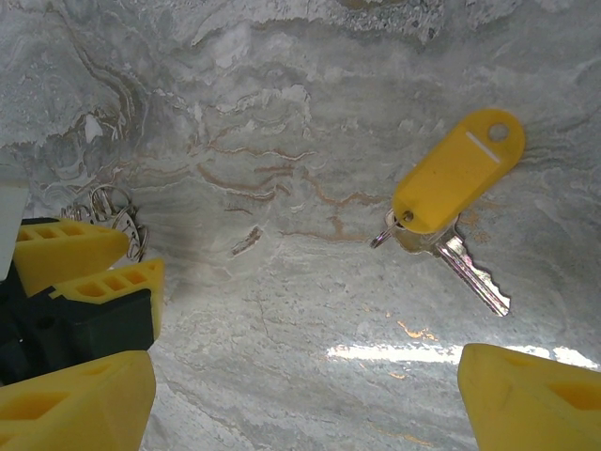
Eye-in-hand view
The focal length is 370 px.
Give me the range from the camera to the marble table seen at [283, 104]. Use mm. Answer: I'd say 159 millimetres.
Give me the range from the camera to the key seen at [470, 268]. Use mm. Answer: I'd say 128 millimetres.
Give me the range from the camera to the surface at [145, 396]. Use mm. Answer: I'd say 90 millimetres.
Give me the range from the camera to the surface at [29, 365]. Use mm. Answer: I'd say 136 millimetres.
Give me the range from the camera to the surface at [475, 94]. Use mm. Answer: I'd say 118 millimetres.
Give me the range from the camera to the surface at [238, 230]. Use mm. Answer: I'd say 186 millimetres.
